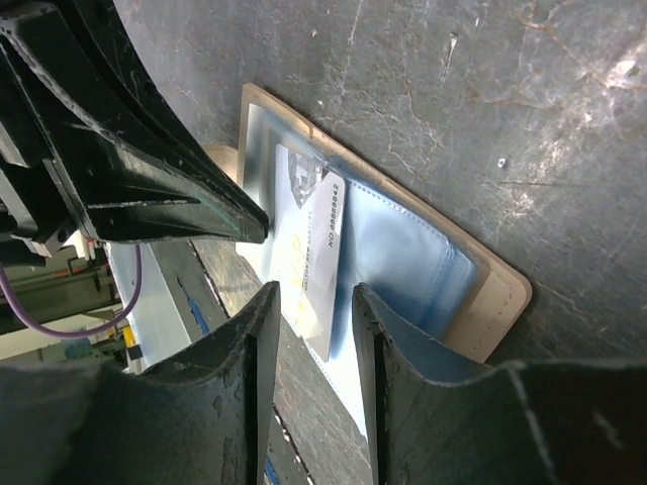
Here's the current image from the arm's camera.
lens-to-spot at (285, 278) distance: 0.192m
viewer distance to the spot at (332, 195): 0.146m
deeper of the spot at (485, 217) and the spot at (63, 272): the spot at (63, 272)
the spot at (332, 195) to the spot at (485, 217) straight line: 0.057m
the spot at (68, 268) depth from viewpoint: 5.046m
